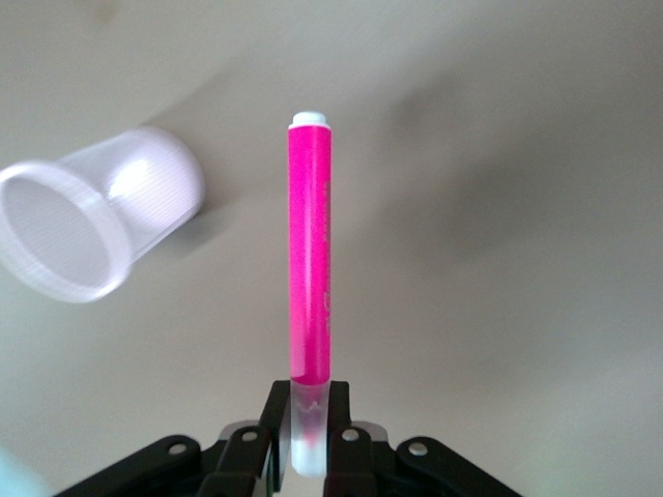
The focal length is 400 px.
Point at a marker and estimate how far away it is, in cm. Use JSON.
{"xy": [309, 134], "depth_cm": 12.8}
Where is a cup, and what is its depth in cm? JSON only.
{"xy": [137, 173], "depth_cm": 25.2}
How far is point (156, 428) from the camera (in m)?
0.508
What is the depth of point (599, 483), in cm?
38.2
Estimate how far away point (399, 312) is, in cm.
32.7
